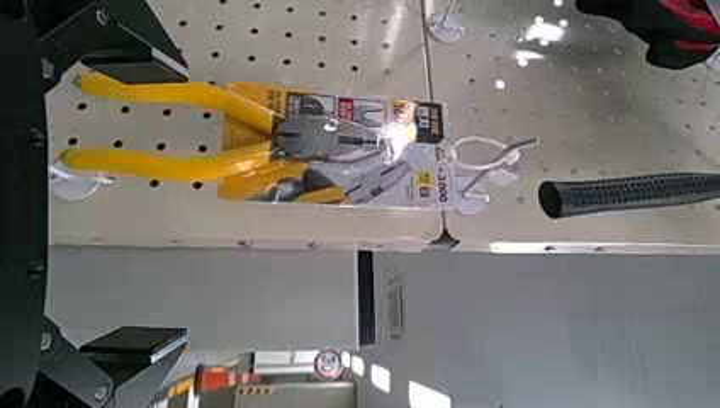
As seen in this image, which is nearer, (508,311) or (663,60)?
(663,60)

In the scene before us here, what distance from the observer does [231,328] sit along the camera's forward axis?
25.8 cm

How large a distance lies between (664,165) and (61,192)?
1.639ft

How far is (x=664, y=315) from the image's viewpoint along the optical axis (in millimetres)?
1063

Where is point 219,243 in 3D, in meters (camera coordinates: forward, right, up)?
(0.261, -0.101, -0.027)

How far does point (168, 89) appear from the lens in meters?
0.187

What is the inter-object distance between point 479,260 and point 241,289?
2.818 ft

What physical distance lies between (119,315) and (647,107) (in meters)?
0.500

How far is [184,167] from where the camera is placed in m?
0.180

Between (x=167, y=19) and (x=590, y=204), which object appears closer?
(x=590, y=204)

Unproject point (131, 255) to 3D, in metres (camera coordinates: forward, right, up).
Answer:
(0.259, -0.163, -0.035)

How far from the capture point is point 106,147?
25.9cm

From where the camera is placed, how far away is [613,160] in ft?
1.108

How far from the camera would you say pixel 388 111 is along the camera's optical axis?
222 millimetres

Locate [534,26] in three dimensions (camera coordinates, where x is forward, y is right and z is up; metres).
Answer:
(0.379, 0.179, 0.187)

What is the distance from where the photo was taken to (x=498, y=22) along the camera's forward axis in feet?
1.217

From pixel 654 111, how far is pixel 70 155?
1.578ft

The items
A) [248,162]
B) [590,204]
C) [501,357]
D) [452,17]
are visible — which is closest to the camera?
[248,162]

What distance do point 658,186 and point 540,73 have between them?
16.9 centimetres

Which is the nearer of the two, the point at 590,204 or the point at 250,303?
the point at 590,204

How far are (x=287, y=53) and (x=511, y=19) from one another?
235mm

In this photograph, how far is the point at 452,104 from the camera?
0.326 meters

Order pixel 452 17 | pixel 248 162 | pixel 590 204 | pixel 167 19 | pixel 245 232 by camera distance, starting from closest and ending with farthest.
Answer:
pixel 248 162 < pixel 590 204 < pixel 245 232 < pixel 167 19 < pixel 452 17
